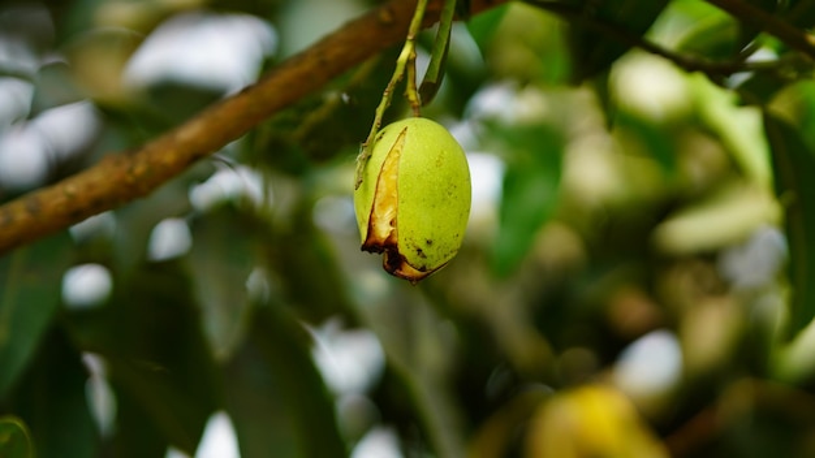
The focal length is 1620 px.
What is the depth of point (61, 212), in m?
1.046
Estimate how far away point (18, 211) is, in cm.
104.4
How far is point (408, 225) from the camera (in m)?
0.825
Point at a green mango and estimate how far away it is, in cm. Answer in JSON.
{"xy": [414, 198], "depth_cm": 82.7}
